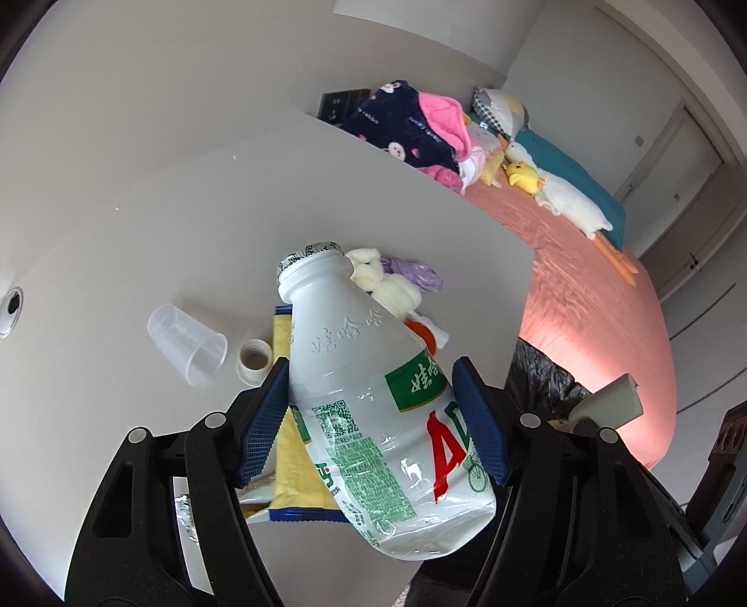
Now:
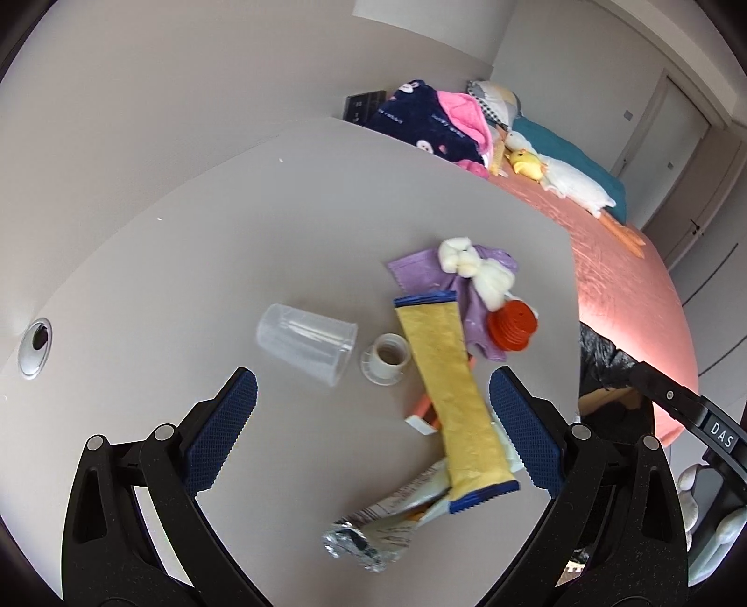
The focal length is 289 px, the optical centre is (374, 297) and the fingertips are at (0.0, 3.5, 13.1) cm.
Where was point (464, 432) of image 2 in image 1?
[289, 449]
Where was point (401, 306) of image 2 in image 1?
[278, 314]
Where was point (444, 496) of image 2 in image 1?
[270, 503]
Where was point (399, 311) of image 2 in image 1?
[275, 319]
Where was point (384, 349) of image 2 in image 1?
[248, 353]
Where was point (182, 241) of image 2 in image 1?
[130, 234]
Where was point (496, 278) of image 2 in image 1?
[394, 296]
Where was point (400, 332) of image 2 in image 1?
[269, 339]
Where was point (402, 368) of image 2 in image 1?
[262, 373]
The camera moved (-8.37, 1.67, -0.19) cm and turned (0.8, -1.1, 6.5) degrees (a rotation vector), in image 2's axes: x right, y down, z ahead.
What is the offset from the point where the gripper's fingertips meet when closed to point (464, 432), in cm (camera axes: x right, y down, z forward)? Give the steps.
Same point in image 1: (289, 449)
Lens distortion: too large to triangulate
Estimated depth: about 14.0 cm
Right of the camera: about 4.9 cm
Down from the camera: about 7.3 cm
Offset = (right, down, depth) - fingertips = (4.9, 7.3, 14.0) - (0.0, 3.5, 13.1) = (4.9, 3.8, 0.9) cm
Is that point where the fingertips would close? no
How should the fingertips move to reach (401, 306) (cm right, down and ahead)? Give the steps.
Same point in image 1: (278, 314)
Lens distortion: small
Without the rotation = (278, 314) rotated by (-0.8, 1.1, -6.5) degrees = (287, 328)
Shift in x = 287 - 401 = -114 px
Pixels from centre = 287 - 374 = -87 px
Depth = (focal length * move right - pixels from centre * move ahead) / shift = (289 * (-8.37) - (-87) * (-0.19)) / (-114) = (-2418.93 - 16.53) / (-114) = -2435.46 / (-114) = 21.4 cm
Right of the camera = (x - centre x) * depth / focal length = (401 - 374) * 21.4 / 289 = 2.0 cm
Down from the camera = (y - centre y) * depth / focal length = (306 - 297) * 21.4 / 289 = 0.7 cm
Offset = (right, down, depth) - fingertips = (2.0, 0.7, 21.4) - (0.0, 3.5, 13.1) = (2.0, -2.8, 8.3) cm
Is that point where the fingertips would close? no
